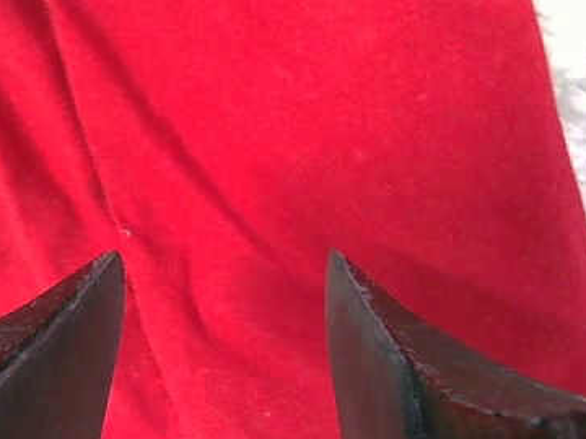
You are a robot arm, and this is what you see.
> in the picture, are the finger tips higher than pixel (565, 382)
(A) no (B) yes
(B)
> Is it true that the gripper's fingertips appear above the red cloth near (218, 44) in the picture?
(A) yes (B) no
(B)
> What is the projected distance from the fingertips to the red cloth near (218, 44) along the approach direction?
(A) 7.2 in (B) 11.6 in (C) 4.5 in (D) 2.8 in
(D)
